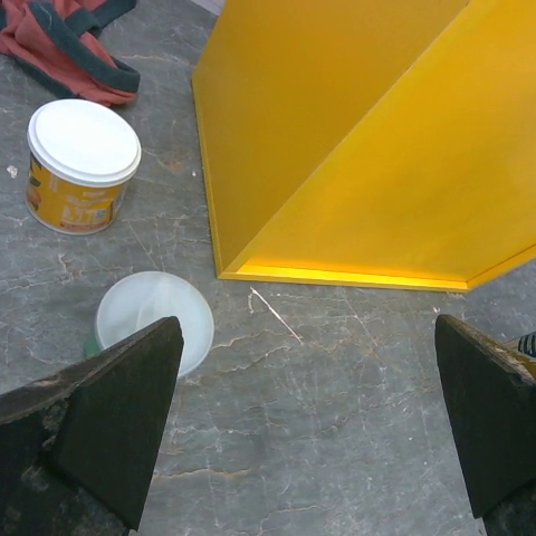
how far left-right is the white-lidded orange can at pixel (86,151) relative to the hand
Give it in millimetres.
It comes to 140 mm to the left.
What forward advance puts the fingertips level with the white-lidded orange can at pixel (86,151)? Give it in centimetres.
About 15.3 cm, forward only.
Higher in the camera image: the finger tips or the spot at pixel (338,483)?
The finger tips are higher in the camera image.
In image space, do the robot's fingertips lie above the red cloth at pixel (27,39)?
No.
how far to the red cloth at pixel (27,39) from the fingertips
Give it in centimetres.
The gap is 34.3 cm.
